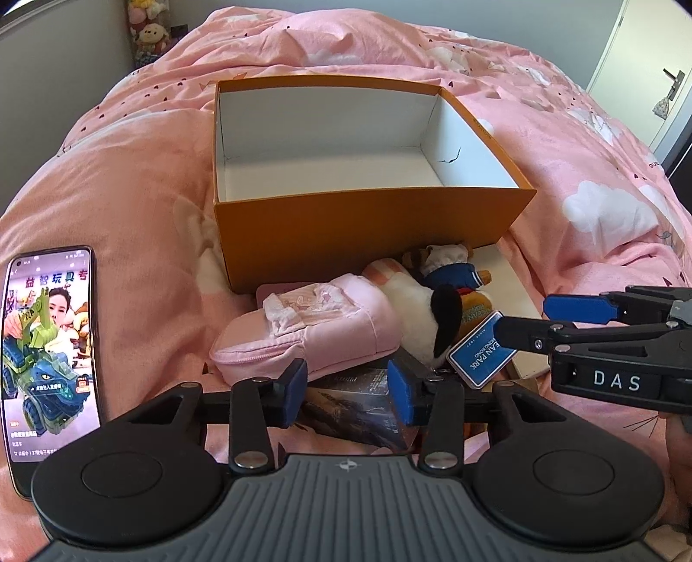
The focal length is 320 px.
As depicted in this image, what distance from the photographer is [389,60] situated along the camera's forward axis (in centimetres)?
59.0

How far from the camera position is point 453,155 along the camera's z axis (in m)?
0.387

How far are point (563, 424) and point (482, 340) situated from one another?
7.53 inches

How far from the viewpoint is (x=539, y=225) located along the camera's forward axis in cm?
35.3

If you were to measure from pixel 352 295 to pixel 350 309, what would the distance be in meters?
0.024

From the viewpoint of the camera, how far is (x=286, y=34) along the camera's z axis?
54.6cm

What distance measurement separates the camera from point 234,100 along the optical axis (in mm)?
315

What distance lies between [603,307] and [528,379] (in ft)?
0.363

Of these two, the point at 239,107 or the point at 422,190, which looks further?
the point at 239,107

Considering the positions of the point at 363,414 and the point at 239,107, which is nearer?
the point at 363,414

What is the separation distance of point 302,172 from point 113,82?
184.7 cm

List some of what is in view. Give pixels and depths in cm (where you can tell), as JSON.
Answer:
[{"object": "phone", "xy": [47, 354]}, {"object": "dark printed box", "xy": [350, 402], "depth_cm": 20.0}, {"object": "door", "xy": [649, 78]}, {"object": "pink pouch", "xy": [312, 328], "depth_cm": 18.0}, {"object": "empty orange box", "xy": [368, 241], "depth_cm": 27.7}]

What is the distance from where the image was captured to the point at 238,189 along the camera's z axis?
14.10 inches

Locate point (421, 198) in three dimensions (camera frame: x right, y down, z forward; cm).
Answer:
(5.7, -7.1, 24.0)

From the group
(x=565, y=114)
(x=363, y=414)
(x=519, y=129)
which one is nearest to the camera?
(x=363, y=414)

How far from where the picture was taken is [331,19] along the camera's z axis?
560mm

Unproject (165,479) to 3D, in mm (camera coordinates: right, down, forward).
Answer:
(-36, 37, 48)

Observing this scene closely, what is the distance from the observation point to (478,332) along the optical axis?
0.812 ft
